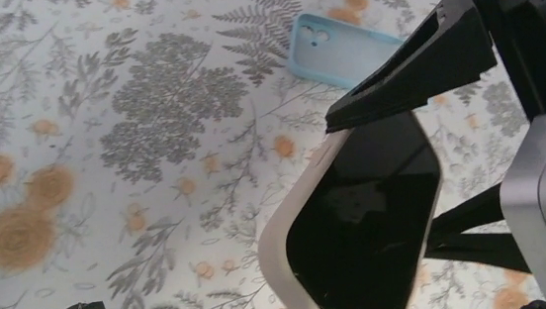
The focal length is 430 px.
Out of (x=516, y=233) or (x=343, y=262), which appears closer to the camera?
(x=516, y=233)

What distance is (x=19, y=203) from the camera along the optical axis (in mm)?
317

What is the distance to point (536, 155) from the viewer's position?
4.21 inches

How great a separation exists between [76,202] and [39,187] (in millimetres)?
29

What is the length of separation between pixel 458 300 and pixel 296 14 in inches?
12.69

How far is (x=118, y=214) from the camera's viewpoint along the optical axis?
12.91 inches

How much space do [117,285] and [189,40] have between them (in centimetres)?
22.9

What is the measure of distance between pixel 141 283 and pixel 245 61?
220 mm

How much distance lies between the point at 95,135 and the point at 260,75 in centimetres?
15.5

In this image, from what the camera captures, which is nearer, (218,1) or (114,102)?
(114,102)

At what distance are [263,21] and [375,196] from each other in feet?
1.006

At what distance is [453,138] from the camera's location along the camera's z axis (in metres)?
0.432

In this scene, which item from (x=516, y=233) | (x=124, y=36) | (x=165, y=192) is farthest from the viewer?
(x=124, y=36)

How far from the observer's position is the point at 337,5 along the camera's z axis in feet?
1.565

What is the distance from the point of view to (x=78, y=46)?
384 mm

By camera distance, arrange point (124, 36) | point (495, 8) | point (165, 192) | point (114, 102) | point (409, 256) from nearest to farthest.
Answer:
point (495, 8) < point (409, 256) < point (165, 192) < point (114, 102) < point (124, 36)

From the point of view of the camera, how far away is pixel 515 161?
110mm

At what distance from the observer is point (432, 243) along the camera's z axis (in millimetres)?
206

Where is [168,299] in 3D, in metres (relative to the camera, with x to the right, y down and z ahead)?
(-0.074, 0.104, 0.308)

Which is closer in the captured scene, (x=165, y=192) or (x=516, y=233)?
(x=516, y=233)

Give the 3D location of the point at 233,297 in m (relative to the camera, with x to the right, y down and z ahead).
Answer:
(-0.029, 0.107, 0.318)

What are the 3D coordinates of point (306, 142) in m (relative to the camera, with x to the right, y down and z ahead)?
(0.031, -0.011, 0.391)

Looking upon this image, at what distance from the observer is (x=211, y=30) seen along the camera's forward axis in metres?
0.424
